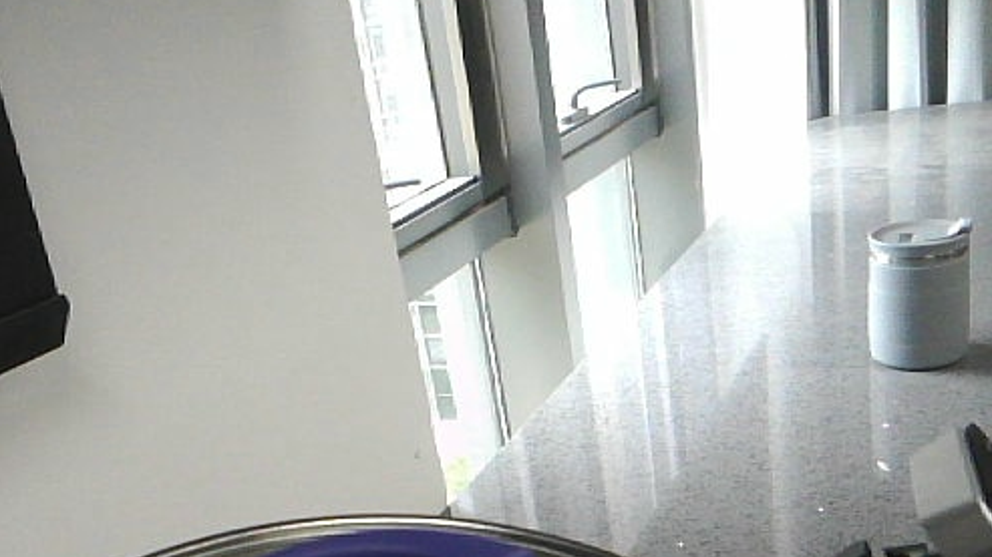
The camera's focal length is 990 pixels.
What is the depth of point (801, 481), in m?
0.840
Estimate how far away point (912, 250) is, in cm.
95.0
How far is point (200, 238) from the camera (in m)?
0.595
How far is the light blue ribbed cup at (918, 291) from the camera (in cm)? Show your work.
True size: about 14.6 cm
Endpoints: (917, 369), (920, 220)
Size in the image = sqrt((920 - 917)^2 + (369 - 220)^2) = 149 px
Depth = focal length * true size / size in the image = 990 * 14.6 / 149 = 97.0 cm
